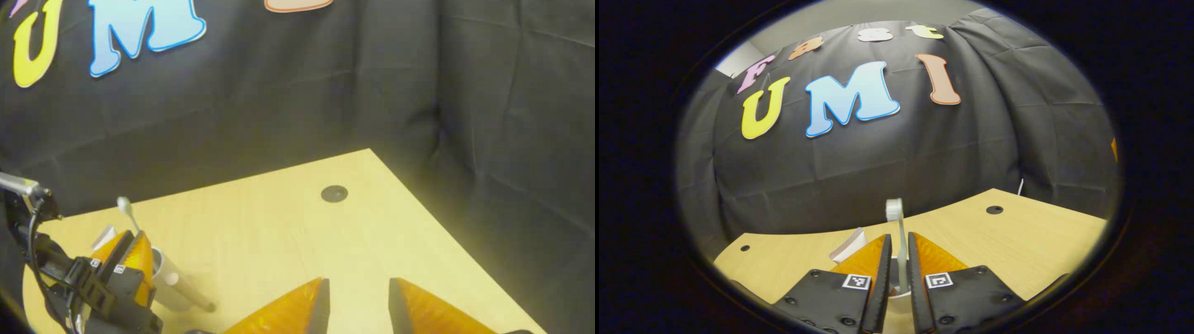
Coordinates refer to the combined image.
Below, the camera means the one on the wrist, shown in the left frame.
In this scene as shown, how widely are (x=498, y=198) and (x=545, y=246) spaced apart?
17.1 cm

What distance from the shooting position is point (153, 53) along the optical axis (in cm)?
51.9

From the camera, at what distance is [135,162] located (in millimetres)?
644

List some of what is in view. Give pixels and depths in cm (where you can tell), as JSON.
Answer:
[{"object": "cup", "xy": [167, 273], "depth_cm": 30.6}, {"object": "cable", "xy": [73, 323]}, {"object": "bare desktop", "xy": [291, 229], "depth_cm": 48.2}]

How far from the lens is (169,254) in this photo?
463 mm

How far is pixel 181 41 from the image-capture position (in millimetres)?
517

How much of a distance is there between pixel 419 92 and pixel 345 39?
25.7 cm

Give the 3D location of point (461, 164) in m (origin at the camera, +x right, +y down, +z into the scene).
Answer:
(0.403, -0.007, 0.566)

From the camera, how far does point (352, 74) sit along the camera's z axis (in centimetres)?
62.8

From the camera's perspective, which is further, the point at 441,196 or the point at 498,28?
the point at 441,196

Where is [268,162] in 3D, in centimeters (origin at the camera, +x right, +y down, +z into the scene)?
(-7.7, -1.6, 70.4)

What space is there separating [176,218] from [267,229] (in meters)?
0.241

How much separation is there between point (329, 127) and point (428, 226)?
1.279 ft

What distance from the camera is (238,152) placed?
26.62 inches

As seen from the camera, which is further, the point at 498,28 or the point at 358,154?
the point at 358,154

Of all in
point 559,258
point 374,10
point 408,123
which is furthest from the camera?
point 408,123

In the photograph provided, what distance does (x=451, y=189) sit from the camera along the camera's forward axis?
61.3 cm

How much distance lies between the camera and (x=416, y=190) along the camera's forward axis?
0.770m
